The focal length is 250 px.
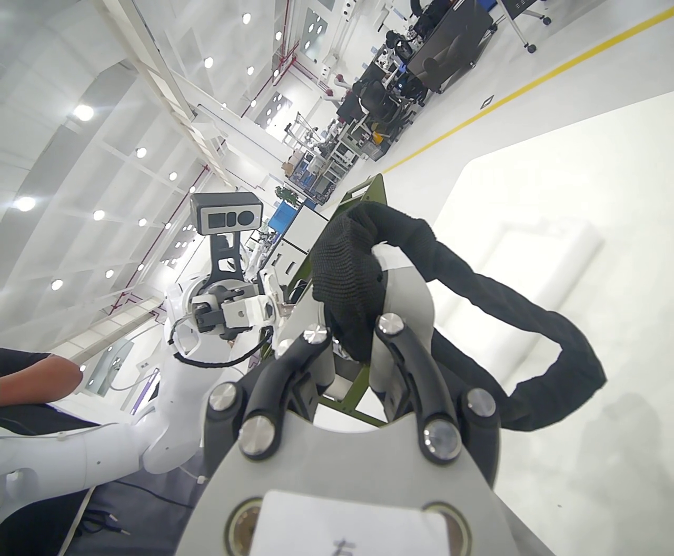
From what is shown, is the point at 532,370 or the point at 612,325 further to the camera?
the point at 532,370

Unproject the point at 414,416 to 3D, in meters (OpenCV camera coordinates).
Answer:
(0.020, 0.038, 0.065)

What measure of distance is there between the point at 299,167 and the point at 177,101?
2.307 metres

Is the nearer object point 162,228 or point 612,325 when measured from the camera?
point 612,325

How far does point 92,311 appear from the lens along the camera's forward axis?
5.043 meters

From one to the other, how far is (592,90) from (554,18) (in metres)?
1.667

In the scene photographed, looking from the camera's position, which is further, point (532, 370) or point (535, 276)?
point (535, 276)

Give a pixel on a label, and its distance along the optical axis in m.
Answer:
(342,537), 0.043 m

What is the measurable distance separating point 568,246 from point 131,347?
7371 mm

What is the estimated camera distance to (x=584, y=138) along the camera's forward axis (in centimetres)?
41.0

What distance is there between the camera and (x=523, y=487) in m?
0.260

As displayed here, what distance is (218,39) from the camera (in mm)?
4198

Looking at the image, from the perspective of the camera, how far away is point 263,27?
4.979 metres

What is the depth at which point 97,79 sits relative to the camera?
273.4cm

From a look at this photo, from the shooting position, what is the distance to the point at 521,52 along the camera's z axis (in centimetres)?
228.9

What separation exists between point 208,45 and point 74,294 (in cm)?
516.6

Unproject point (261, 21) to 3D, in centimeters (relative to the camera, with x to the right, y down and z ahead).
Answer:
(-165.8, -525.4, 488.0)

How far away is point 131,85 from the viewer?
3.256 metres
